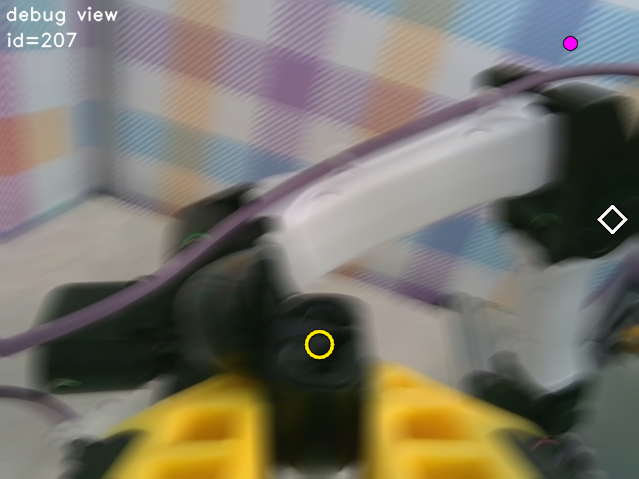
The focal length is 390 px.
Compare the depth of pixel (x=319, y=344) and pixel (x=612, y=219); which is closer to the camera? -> pixel (x=319, y=344)
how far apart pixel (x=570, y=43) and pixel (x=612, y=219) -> approximately 45.7 cm
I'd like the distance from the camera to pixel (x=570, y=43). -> approximately 56.8 cm
